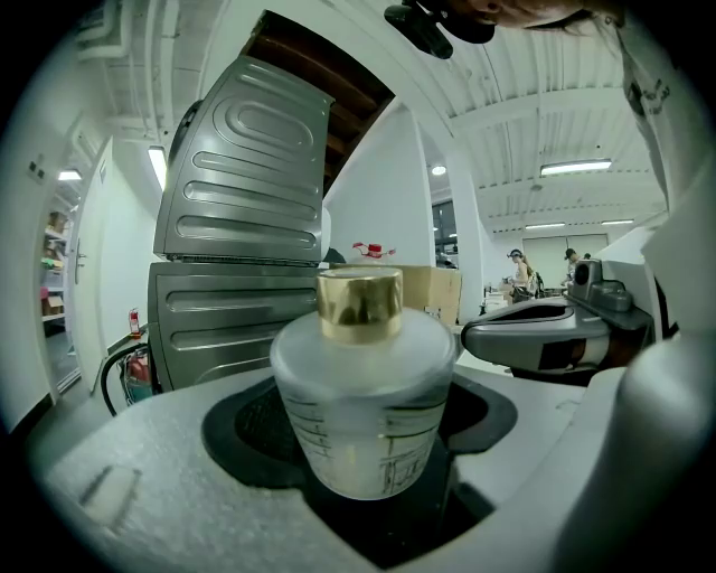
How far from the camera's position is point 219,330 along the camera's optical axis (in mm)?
322

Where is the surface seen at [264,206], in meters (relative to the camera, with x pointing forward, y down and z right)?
(0.398, -0.210, -0.264)

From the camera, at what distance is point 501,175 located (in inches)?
79.30

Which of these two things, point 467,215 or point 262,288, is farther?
point 467,215

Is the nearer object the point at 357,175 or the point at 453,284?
the point at 453,284

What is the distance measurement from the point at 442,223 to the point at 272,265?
6.23m

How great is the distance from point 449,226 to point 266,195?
20.032 feet

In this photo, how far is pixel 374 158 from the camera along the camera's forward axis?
131.3cm

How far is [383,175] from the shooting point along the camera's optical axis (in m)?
1.26

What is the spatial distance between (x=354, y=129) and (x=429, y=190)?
0.90 meters

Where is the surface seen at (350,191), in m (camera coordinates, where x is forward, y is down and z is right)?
(1.520, -0.895, -0.107)

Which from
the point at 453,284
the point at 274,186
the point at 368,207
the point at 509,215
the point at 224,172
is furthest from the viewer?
the point at 509,215

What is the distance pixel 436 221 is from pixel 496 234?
2.09 metres

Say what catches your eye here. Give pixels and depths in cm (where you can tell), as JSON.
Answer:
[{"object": "ribbed grey metal cabinet", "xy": [242, 179], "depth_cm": 34.5}, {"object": "bottle", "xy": [363, 396]}]

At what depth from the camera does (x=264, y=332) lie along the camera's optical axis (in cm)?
40.5

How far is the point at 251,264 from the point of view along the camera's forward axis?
1.256 feet

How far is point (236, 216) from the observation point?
1.140 ft

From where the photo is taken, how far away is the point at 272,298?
1.393 feet
